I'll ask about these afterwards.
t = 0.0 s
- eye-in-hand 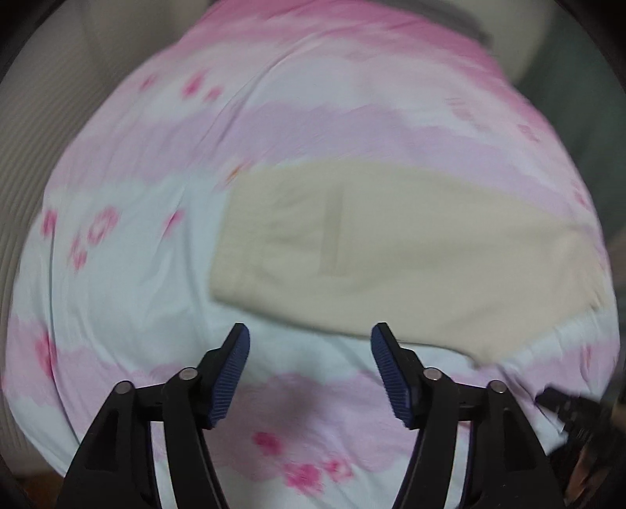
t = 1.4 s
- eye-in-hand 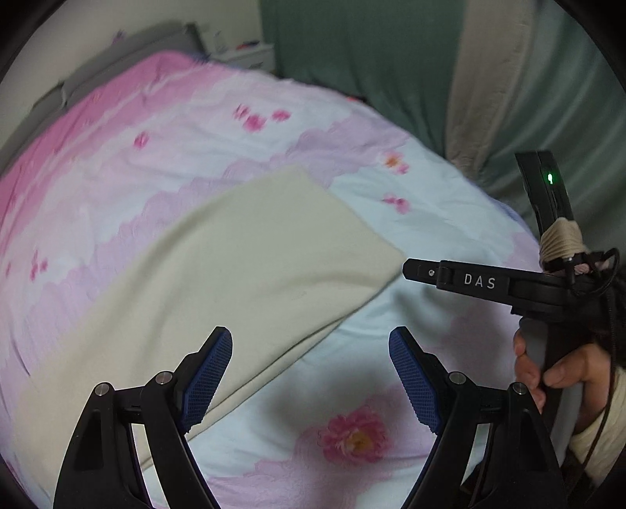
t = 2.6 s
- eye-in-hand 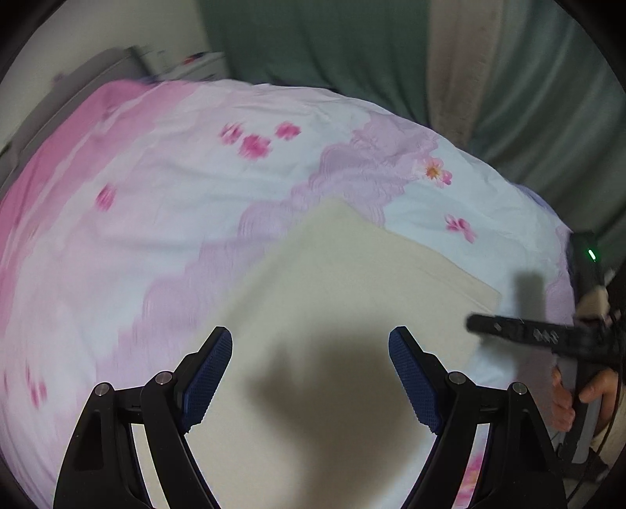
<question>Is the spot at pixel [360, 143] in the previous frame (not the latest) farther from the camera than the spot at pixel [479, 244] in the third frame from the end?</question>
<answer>yes</answer>
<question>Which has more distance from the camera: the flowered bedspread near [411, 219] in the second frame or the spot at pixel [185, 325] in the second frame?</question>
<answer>flowered bedspread near [411, 219] in the second frame</answer>
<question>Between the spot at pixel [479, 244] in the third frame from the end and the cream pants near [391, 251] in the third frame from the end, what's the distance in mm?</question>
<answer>143</answer>
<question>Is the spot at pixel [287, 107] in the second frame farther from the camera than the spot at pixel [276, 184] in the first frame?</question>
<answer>yes</answer>
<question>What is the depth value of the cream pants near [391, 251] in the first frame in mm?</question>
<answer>255</answer>
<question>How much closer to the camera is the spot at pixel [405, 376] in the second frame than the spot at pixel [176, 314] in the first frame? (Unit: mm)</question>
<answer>136</answer>
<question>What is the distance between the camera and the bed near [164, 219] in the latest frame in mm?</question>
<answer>254</answer>
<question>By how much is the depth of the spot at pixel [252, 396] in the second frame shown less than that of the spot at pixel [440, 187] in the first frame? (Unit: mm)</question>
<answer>64</answer>
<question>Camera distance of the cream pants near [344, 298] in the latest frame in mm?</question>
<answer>235</answer>
